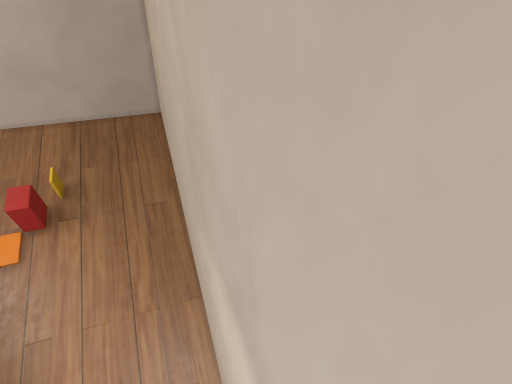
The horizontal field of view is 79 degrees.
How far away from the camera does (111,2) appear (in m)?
2.06

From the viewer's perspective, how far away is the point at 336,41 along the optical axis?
0.17 m

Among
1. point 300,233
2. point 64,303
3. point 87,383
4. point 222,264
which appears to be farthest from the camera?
point 64,303

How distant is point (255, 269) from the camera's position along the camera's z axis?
461 mm

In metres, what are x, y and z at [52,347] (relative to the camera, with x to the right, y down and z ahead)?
(-1.092, 0.835, 1.669)

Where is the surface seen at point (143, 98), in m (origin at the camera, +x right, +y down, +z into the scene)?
(-0.975, -0.811, 2.695)

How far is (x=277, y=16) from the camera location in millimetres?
240

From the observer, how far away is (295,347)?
34.8 cm

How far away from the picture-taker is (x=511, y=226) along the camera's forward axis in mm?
104

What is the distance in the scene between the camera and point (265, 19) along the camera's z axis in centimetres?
26.2

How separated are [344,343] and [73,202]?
2.39 metres

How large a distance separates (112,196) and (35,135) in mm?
922

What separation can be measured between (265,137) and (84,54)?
2501 mm

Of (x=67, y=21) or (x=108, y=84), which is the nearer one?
(x=67, y=21)

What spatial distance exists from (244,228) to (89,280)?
1.80 metres

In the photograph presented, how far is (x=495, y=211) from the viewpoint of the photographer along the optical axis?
10.8 cm

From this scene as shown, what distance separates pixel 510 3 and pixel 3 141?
3146 mm

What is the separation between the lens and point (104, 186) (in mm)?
2312

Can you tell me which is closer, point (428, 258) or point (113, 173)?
point (428, 258)

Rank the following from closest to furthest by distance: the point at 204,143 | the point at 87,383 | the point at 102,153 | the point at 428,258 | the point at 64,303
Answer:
the point at 428,258, the point at 204,143, the point at 87,383, the point at 64,303, the point at 102,153

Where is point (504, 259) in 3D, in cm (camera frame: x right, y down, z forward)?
(8.6, 2.3, 10.8)

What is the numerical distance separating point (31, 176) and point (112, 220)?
738 mm

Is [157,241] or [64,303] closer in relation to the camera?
[64,303]
